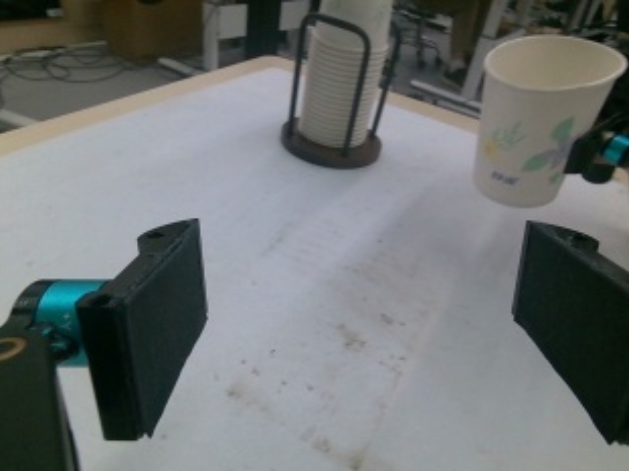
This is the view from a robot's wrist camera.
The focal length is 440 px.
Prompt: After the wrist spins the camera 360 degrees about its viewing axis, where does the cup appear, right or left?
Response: Right

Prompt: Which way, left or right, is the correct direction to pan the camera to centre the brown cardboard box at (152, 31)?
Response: Left

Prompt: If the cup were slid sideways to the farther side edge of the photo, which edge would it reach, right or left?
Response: Left

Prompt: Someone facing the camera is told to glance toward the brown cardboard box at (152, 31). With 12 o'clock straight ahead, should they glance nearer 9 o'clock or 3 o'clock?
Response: 3 o'clock

